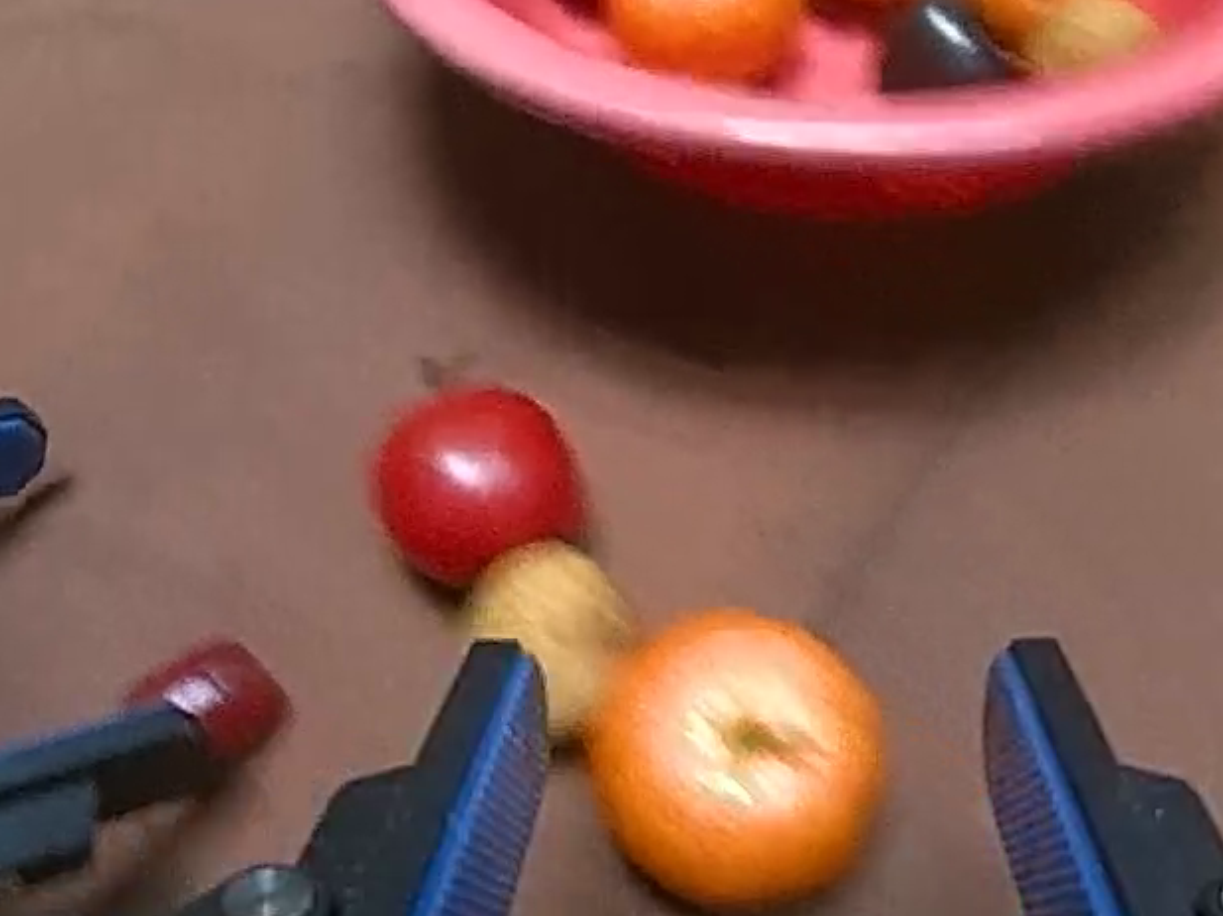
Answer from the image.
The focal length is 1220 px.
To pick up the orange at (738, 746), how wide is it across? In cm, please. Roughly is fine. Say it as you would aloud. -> Four centimetres.
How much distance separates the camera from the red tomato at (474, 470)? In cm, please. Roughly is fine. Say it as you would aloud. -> Seventeen centimetres.
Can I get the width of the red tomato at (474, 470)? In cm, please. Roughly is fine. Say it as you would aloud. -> Three centimetres.
